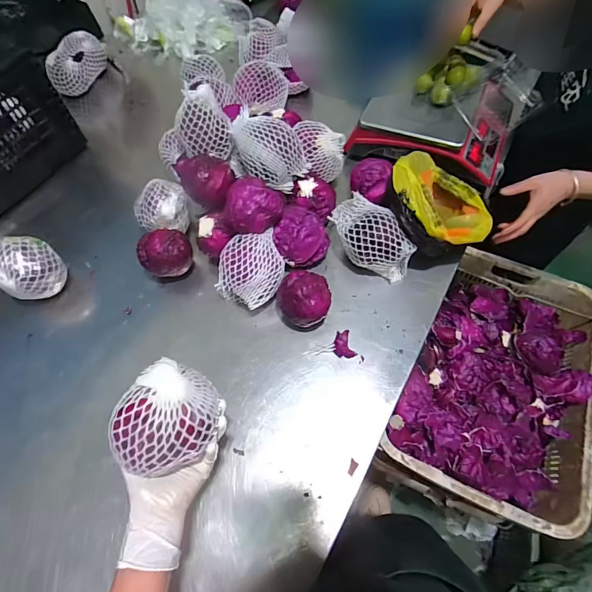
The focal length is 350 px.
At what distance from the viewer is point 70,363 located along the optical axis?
631 millimetres

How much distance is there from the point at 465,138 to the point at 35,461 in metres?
0.968

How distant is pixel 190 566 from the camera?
18.91 inches

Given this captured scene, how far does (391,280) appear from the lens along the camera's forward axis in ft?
2.221

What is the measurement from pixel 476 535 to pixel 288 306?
1084mm

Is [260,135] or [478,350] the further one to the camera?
[478,350]

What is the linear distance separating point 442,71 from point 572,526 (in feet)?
3.116

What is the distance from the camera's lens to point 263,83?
845 mm

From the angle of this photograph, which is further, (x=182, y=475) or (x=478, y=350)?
(x=478, y=350)

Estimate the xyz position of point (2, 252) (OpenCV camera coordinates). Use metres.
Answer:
(-0.495, -0.074, 0.598)

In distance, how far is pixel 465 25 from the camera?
2.203ft

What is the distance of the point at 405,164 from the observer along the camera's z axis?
646 mm

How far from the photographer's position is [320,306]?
23.02 inches

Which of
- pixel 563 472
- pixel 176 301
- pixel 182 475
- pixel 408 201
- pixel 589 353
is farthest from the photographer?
pixel 589 353

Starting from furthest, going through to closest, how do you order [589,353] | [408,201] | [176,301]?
[589,353] > [176,301] > [408,201]

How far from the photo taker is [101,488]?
52.8cm

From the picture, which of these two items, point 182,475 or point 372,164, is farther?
point 372,164

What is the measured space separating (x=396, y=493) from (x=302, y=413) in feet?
2.642

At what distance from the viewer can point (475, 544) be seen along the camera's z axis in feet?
3.661

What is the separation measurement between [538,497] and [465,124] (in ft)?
2.736

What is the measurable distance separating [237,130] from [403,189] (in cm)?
31.5

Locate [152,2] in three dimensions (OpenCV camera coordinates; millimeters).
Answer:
(-407, -829, 1003)

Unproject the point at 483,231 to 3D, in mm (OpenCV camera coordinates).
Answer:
(331, -114, 624)
